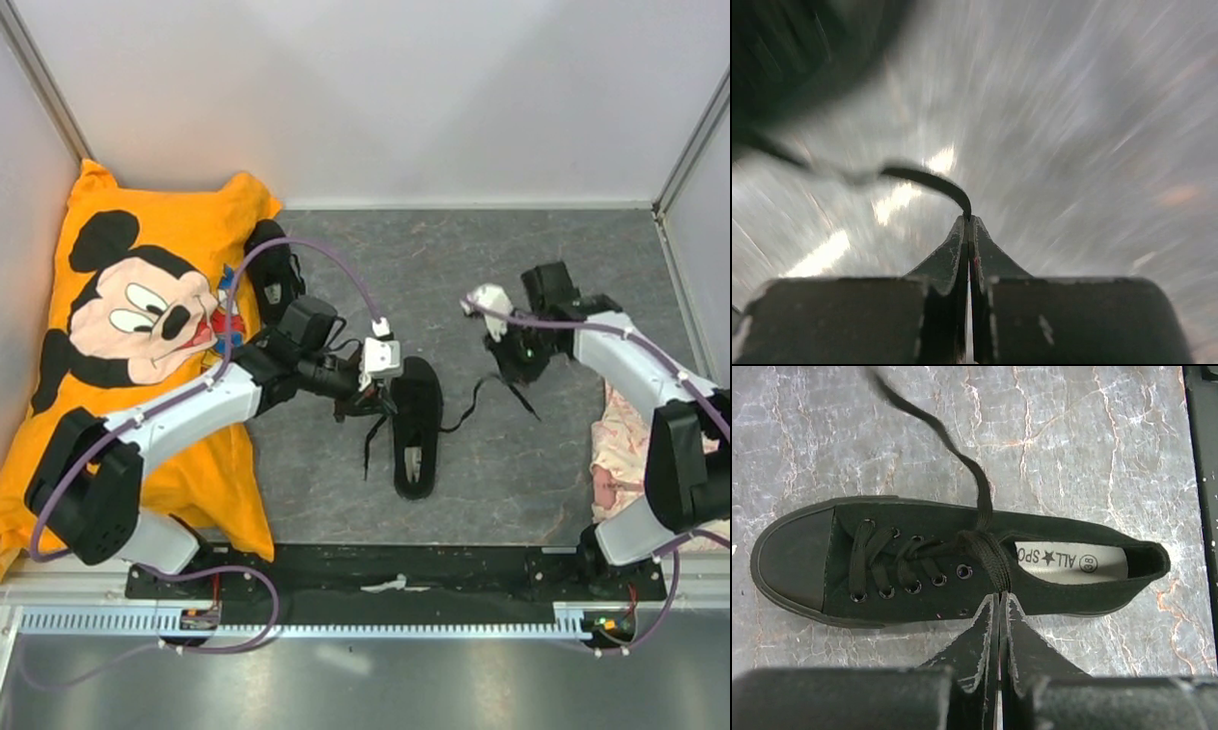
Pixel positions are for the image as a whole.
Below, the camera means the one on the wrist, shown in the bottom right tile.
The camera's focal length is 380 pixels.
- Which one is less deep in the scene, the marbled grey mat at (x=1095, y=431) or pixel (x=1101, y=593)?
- Pixel (x=1101, y=593).
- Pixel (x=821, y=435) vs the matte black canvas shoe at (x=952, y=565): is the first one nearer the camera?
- No.
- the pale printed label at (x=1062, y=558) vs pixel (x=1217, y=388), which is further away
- Pixel (x=1217, y=388).
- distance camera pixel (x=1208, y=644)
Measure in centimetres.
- Approx. 26.3 centimetres.
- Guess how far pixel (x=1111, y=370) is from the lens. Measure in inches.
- Approx. 12.4 inches.
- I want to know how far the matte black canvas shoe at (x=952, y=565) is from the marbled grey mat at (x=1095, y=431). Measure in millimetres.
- Approx. 173 millimetres.
